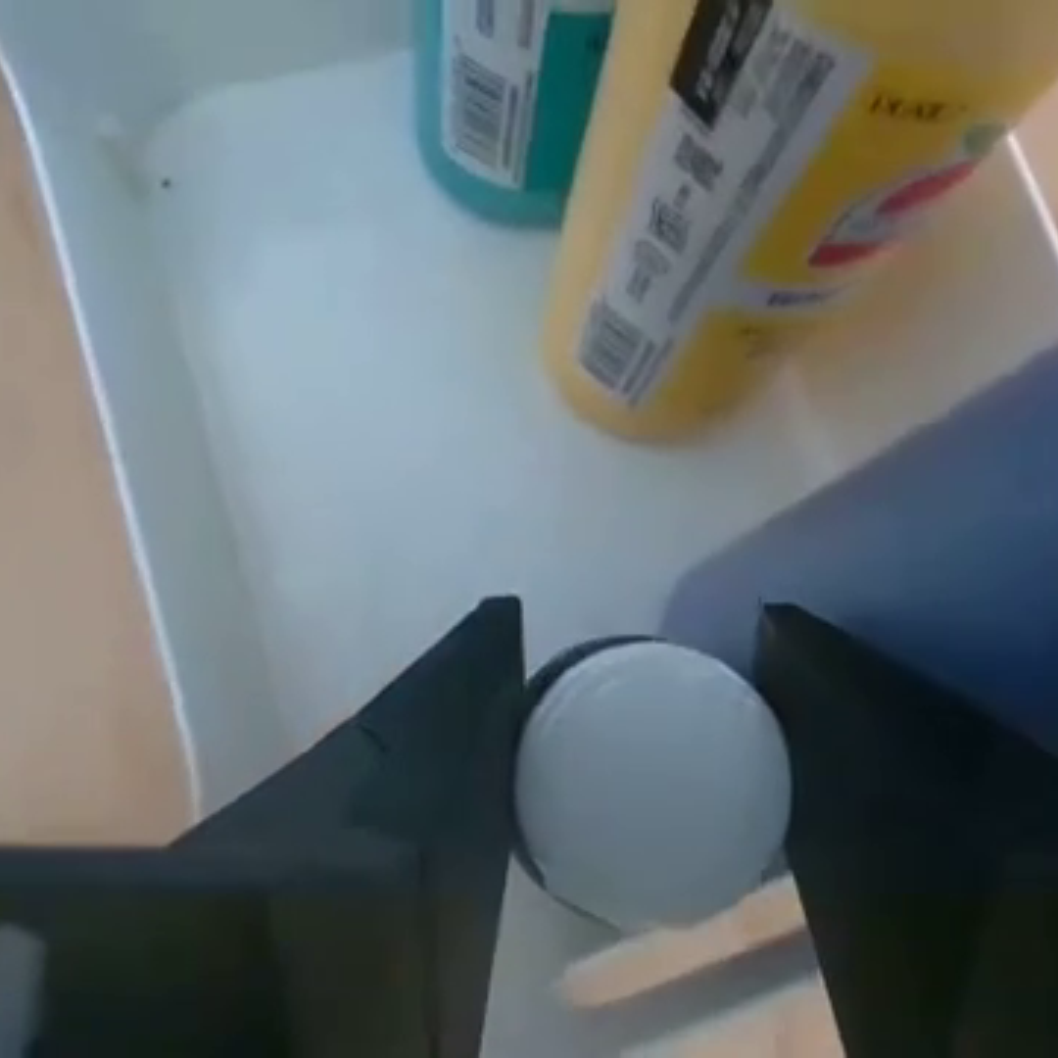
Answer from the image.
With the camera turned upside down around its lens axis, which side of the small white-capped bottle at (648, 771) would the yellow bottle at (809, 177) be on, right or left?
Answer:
left
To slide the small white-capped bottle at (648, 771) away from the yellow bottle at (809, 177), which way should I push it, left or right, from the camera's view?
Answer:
left
